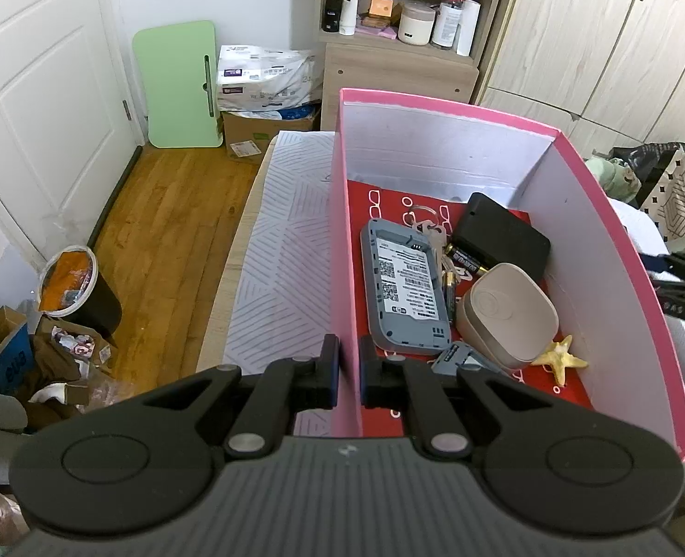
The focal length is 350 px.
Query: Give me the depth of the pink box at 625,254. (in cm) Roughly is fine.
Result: The depth of the pink box at 625,254 is 18 cm.
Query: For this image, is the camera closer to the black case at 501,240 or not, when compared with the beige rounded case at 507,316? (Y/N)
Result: N
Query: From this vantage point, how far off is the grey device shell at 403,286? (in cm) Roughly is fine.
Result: The distance between the lens and the grey device shell at 403,286 is 23 cm.
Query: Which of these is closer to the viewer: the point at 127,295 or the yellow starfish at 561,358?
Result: Out of the point at 127,295 and the yellow starfish at 561,358, closest to the camera is the yellow starfish at 561,358.
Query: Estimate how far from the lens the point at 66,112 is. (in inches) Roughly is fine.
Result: Relative to the camera, the point at 66,112 sits at a depth of 30 in.
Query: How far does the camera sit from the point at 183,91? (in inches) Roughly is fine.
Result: In camera coordinates, the point at 183,91 has a depth of 45 in.
